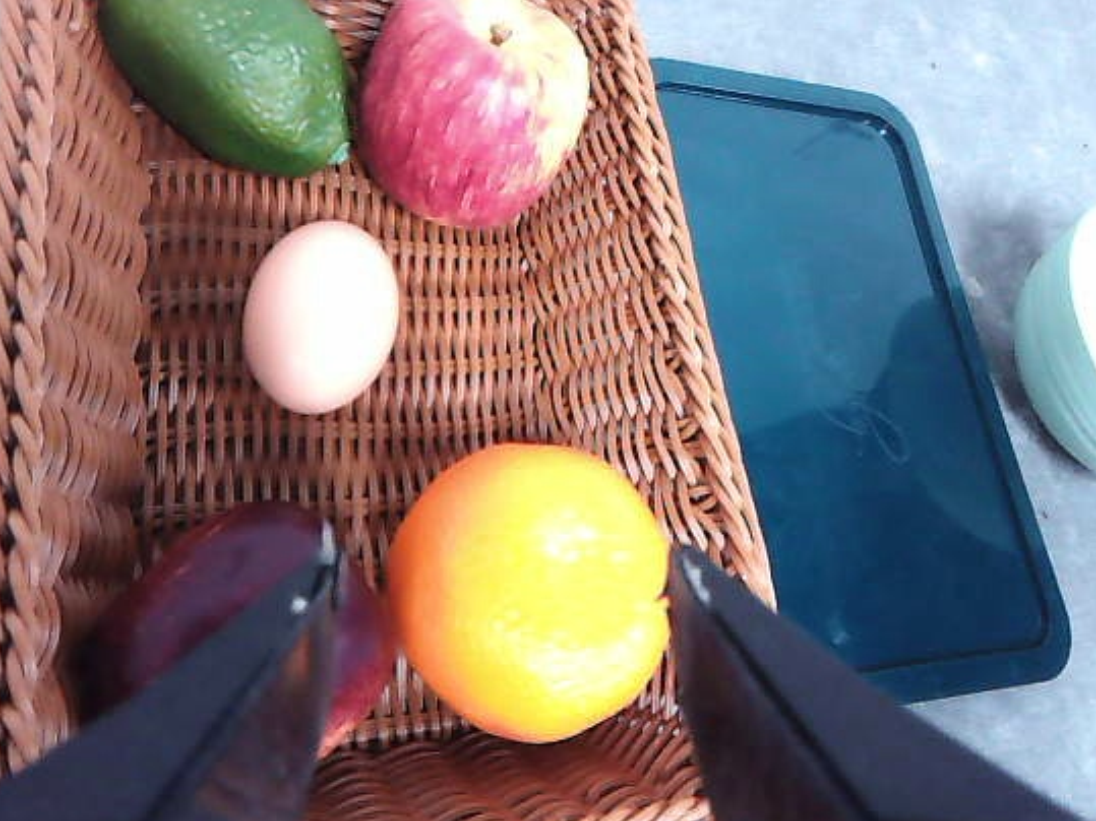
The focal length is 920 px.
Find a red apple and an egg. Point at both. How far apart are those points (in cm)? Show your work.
Red apple: pixel (472, 112), depth ≈ 26.9 cm
Egg: pixel (322, 293), depth ≈ 25.6 cm
Difference across the image ≈ 6.8 cm
Depth difference = 26.9 - 25.6 = 1.3 cm
Straight-line distance = √(difference across the image² + depth difference²) = √(6.8² + 1.3²) = 6.9 cm
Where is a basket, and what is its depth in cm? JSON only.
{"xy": [558, 330], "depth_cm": 31.8}
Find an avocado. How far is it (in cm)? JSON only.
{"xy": [210, 35], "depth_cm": 26.0}
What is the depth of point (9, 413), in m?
0.204
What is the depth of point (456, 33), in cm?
27.0
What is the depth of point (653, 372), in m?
0.290
